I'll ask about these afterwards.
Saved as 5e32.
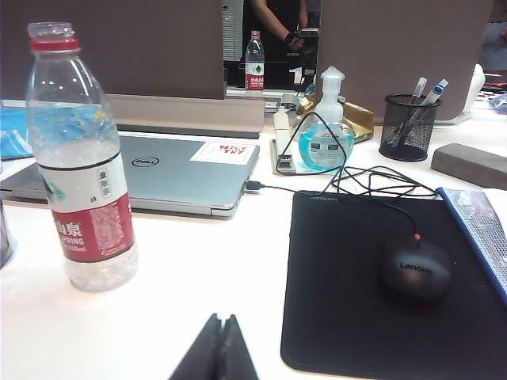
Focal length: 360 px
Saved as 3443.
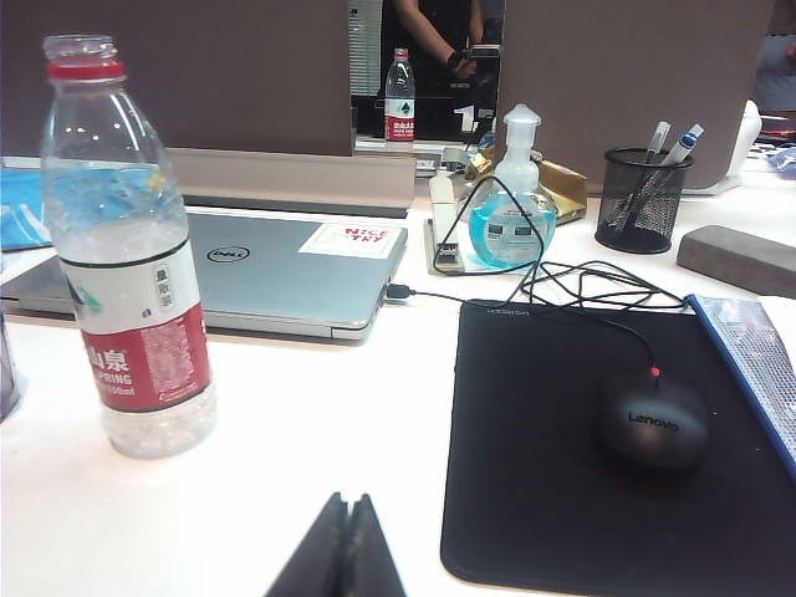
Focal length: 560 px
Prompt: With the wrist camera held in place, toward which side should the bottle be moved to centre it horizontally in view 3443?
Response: Right.

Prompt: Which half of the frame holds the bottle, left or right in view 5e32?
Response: Left.

